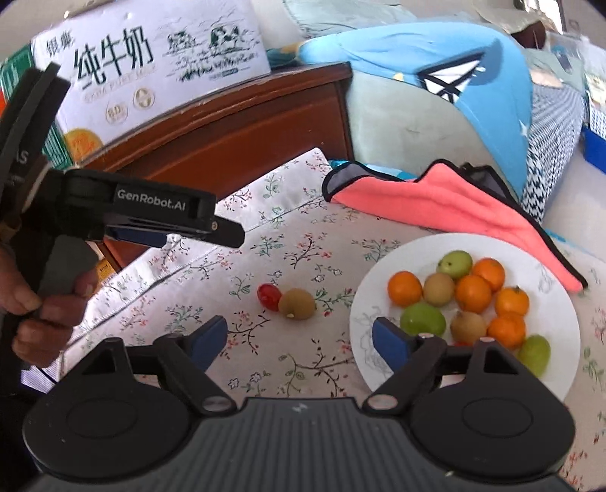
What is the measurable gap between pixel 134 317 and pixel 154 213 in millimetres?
239

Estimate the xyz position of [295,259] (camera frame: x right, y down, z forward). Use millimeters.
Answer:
(-3, 5, 302)

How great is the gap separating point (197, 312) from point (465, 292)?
0.815ft

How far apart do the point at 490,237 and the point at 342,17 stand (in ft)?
2.375

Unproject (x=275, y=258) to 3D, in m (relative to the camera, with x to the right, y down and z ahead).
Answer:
(-0.026, 0.004, 0.309)

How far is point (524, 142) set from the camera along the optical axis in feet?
0.791

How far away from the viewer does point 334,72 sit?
1.254 ft

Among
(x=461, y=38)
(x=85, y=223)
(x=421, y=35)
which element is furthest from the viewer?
(x=421, y=35)

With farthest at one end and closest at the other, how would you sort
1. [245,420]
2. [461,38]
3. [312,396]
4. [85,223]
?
[461,38] → [312,396] → [85,223] → [245,420]

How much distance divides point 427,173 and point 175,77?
0.363 metres

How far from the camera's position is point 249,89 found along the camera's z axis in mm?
323

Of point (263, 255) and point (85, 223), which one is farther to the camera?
point (263, 255)

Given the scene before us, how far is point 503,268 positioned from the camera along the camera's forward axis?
0.633ft

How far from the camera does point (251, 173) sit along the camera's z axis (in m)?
0.402

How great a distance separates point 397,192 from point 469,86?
0.171m

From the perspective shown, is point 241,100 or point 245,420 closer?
point 245,420

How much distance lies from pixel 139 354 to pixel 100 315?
12.13 inches

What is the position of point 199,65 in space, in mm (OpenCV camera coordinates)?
(-142, -270, 318)

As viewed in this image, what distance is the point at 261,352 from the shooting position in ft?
0.732

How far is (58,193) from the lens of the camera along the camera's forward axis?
0.096m

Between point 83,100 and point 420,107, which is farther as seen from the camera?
point 420,107

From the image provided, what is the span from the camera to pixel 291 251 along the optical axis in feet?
1.028

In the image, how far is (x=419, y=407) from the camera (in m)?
0.052
